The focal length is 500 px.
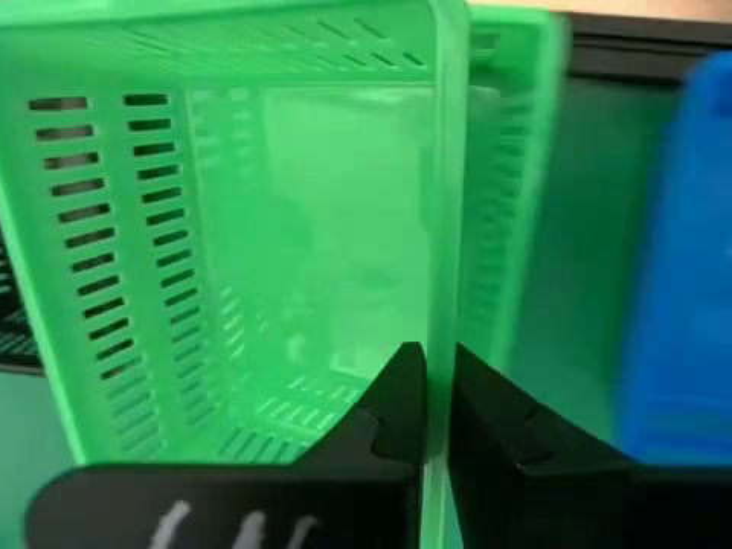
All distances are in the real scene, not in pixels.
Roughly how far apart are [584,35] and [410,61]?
0.099m

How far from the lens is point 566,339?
224mm

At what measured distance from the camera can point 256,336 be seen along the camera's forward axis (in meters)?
0.193

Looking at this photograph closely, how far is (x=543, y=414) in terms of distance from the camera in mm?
70

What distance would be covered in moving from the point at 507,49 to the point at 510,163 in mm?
37

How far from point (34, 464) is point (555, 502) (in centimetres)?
36.8

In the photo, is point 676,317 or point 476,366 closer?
point 476,366

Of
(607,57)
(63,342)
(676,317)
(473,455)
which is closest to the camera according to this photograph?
(473,455)

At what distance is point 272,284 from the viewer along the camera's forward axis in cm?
18.5

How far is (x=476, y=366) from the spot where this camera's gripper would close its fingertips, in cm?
2.1

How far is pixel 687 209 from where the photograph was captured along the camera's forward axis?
0.197 meters

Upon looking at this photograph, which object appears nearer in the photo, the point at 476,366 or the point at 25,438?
the point at 476,366

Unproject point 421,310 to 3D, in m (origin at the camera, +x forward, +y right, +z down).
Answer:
(0.173, 0.020, 0.013)

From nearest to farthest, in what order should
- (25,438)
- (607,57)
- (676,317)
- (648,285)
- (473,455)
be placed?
(473,455)
(648,285)
(607,57)
(676,317)
(25,438)

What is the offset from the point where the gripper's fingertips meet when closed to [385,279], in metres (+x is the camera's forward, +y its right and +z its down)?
(0.066, -0.007, -0.017)

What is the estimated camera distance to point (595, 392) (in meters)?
0.228

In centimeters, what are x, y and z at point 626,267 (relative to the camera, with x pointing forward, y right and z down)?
(21.0, 11.3, -0.3)

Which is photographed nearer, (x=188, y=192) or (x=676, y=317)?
(x=188, y=192)

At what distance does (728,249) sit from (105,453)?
0.807 ft

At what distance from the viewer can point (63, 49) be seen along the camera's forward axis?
0.123 m

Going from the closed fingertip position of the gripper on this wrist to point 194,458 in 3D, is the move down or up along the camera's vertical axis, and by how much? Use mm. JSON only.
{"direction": "down", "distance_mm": 50}

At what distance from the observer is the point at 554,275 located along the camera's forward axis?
21.8 centimetres

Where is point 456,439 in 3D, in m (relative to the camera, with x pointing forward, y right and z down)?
(0.083, 0.016, 0.028)

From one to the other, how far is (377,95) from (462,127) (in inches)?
3.41

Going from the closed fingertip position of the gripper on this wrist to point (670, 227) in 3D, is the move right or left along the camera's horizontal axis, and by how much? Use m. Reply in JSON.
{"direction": "right", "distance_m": 0.084}

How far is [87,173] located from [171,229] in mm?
34

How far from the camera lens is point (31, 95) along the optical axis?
0.125 m
